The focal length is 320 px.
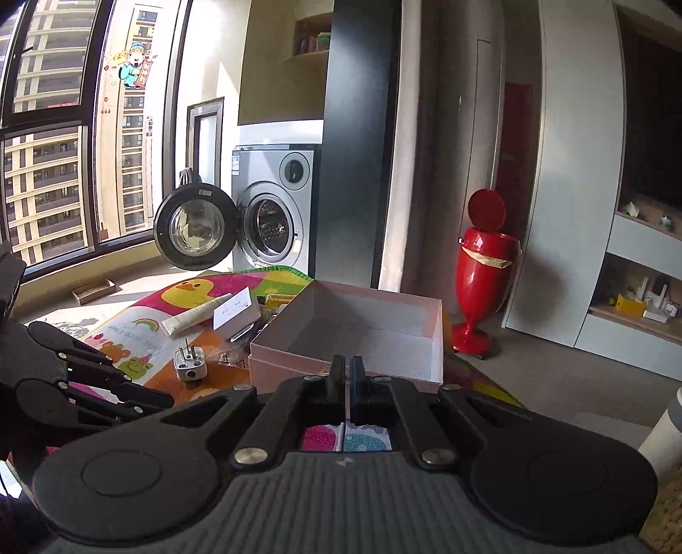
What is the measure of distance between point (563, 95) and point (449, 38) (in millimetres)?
614

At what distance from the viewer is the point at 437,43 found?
108.9 centimetres

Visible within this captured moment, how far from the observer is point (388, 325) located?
1.564 feet

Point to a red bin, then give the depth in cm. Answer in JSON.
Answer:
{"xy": [486, 273], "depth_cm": 114.5}

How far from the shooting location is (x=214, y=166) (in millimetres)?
1837

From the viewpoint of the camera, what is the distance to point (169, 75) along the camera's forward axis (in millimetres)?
1738

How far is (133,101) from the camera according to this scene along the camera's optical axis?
164.7 centimetres

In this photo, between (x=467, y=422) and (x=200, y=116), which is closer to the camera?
(x=467, y=422)

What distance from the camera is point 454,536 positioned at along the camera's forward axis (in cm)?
3.5

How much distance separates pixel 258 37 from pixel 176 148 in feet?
3.363

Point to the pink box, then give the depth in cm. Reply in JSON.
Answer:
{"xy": [354, 337], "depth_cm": 46.1}

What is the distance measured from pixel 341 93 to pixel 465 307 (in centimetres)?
107.3

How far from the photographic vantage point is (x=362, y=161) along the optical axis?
4.171ft

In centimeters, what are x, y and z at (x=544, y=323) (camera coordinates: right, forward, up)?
(106.6, 145.7, -19.2)

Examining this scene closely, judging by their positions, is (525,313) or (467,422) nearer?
(467,422)

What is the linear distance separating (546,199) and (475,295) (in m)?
0.657

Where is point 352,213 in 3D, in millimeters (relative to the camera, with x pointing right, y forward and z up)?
(34, 1377, 327)

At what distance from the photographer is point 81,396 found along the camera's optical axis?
0.151m

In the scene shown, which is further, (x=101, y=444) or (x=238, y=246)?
(x=238, y=246)
